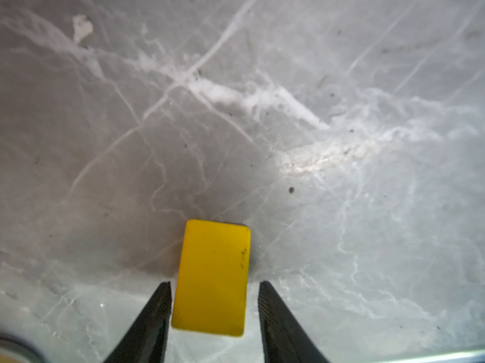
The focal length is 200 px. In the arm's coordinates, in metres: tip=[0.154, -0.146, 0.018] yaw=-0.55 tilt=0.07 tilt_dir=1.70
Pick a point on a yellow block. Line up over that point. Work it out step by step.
Yellow block: at (211, 288)
Going straight down, the gripper lands at: (213, 296)
Gap right in the picture ≈ 0.000 m
Gap up in the picture ≈ 0.012 m
Picture right, in the arm's axes = (cos(yaw), sin(yaw)) = (cos(-0.55), sin(-0.55)) = (0.853, -0.523)
Picture up, in the arm's axes = (-sin(yaw), cos(yaw)) = (0.523, 0.853)
Move = gap right × picture right + gap up × picture up = 0.000 × (0.853, -0.523) + 0.012 × (0.523, 0.853) = (0.006, 0.010) m
Target = tip + move = (0.154, -0.146) + (0.006, 0.010) = (0.160, -0.136) m
Distance to move = √(0.006² + 0.010²) = 0.012 m
Lined up to begin with (within 0.02 m)? 0.012 < 0.02, so yes
